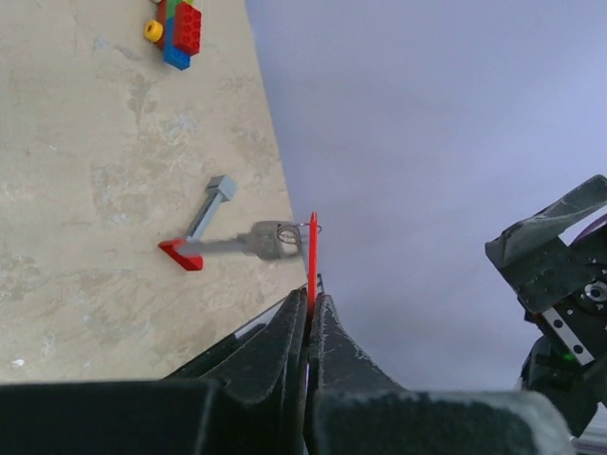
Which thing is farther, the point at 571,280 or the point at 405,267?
the point at 405,267

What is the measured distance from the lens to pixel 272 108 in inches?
33.65

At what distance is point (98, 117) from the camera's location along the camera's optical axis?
21.21 inches

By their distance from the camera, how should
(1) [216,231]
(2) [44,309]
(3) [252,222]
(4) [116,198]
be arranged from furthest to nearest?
(3) [252,222]
(1) [216,231]
(4) [116,198]
(2) [44,309]

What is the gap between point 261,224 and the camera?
0.724 metres

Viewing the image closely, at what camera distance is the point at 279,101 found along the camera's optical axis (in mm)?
842

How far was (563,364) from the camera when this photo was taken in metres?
0.341

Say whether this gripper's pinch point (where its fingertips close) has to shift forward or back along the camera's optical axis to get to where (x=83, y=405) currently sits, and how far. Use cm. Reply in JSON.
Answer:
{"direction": "back", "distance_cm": 11.5}

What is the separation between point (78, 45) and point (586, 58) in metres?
0.690

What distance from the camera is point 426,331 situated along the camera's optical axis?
79.2 cm

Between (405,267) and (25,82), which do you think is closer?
(25,82)

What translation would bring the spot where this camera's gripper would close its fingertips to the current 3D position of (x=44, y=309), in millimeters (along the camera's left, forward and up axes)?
(289, 320, -65)

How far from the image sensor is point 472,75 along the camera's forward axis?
2.103 feet

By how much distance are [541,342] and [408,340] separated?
0.447 m

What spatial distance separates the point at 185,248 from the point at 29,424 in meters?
0.597

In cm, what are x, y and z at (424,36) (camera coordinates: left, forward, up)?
(-20.3, 66.7, 31.9)

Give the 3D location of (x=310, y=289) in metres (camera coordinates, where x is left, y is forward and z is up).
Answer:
(-0.003, 0.136, -0.021)

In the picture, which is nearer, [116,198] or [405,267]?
[116,198]

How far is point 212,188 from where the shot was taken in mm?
669

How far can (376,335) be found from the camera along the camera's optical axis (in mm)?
857

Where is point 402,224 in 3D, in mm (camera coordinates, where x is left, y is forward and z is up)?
(-190, 767, 6)

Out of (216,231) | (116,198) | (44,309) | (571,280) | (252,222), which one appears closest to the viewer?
(571,280)

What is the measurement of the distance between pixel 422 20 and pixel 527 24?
6.45 inches

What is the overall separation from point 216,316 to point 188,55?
39.8 cm

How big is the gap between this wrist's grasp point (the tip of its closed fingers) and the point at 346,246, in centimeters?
70.1

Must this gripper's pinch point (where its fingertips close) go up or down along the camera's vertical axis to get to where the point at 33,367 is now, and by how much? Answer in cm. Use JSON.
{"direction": "down", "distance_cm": 12.5}

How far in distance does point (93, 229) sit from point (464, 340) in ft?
2.128
